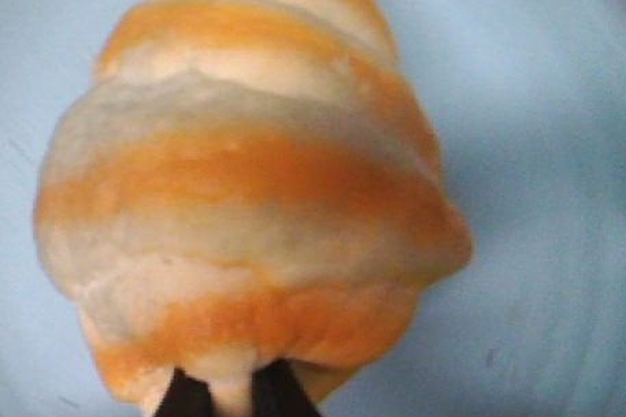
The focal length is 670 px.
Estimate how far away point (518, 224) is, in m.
0.184
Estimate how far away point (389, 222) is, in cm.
10.9
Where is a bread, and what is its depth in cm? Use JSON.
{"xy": [244, 211], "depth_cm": 9.9}
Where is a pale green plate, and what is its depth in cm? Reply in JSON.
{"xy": [508, 413], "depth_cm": 17.0}
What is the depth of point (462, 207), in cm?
18.8
